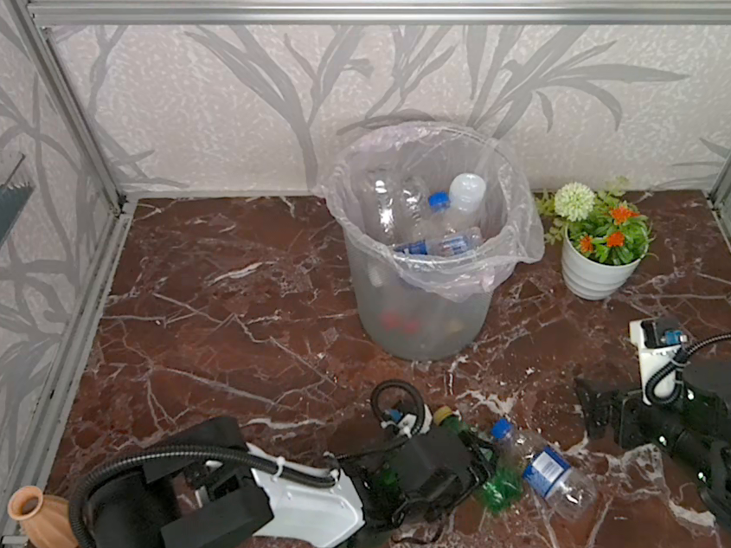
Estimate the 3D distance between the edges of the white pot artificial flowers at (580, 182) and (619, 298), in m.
0.210
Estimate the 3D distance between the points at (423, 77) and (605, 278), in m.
0.449
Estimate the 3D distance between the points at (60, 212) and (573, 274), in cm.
87.7
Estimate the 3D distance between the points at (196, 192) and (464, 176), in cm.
58.3
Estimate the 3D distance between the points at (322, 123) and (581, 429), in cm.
67.2
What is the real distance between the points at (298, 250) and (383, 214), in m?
0.291
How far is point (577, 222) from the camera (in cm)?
102.3
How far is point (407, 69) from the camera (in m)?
1.065
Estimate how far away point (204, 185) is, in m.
1.254
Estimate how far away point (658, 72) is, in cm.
107.1
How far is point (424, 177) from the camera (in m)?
0.989
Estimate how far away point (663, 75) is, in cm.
108.0
